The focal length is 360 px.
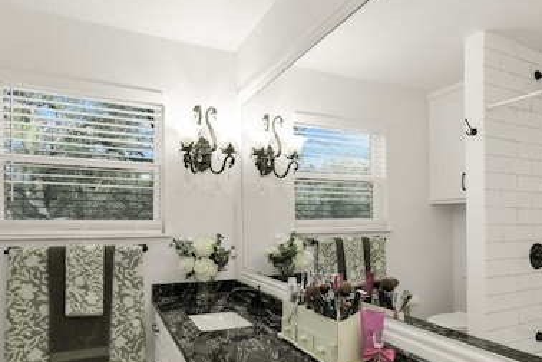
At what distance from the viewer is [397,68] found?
129cm

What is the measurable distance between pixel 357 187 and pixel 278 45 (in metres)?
1.00

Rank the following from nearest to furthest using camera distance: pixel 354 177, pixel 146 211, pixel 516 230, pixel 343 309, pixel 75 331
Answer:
1. pixel 516 230
2. pixel 343 309
3. pixel 354 177
4. pixel 75 331
5. pixel 146 211

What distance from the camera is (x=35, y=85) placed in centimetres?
218

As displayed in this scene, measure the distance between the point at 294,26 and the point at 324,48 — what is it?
333 mm

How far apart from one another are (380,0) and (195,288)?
1.90 metres

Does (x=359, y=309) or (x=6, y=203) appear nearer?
(x=359, y=309)

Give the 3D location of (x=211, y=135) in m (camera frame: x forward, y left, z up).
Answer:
(2.55, 0.41, 0.29)

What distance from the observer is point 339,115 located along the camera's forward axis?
157 centimetres

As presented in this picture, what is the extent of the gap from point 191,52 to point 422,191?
198 centimetres

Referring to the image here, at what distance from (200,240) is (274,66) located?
1132mm

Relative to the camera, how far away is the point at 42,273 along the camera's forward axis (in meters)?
1.99

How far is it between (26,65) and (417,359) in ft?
8.11

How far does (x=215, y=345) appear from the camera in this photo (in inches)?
54.8

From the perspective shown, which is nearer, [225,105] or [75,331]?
[75,331]

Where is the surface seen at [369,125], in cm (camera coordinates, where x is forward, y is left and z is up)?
(141, -38, 20)

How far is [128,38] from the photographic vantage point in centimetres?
243

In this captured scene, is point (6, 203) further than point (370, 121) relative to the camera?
Yes

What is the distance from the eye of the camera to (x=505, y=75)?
91cm

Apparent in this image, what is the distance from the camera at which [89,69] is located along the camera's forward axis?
7.60 feet

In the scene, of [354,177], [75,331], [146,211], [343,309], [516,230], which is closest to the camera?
[516,230]

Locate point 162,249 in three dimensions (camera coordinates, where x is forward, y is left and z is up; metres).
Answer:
(2.33, 0.71, -0.46)

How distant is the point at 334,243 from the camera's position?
1.53m
